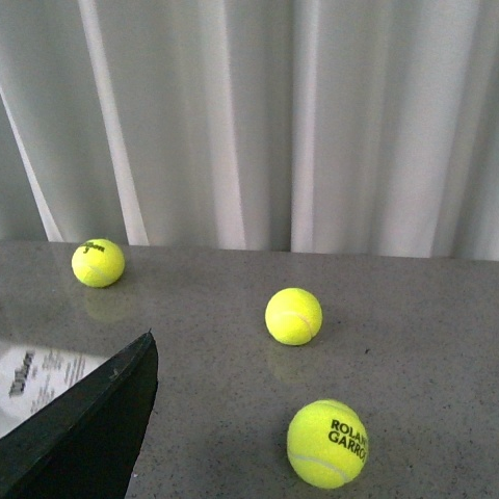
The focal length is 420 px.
to reach the yellow ball at <326, 437> the gripper should move how much each direction in its frame
Answer in centimeters. Reply in plain English.
Roughly 2 cm to the right, 22 cm down and 13 cm forward.
How far do the arm's fingertips sit from the tennis ball at <294, 317>? Answer in centimeters. Tell me briefly.
Approximately 37 cm.
